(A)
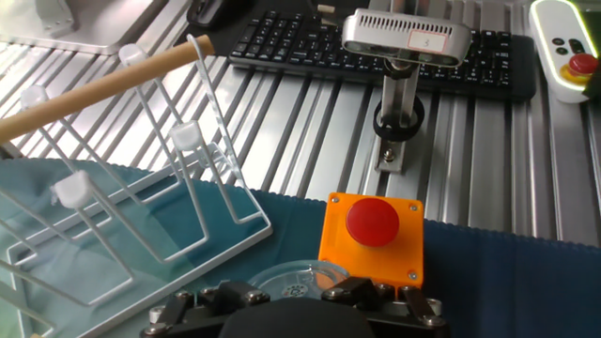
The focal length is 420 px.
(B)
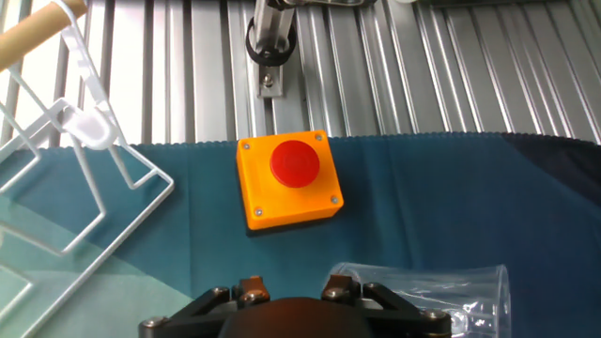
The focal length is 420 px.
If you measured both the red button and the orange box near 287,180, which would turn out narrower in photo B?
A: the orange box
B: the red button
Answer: B
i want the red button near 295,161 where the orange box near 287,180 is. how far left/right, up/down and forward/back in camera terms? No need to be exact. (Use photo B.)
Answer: Left 6 mm; down 14 mm; back 6 mm.
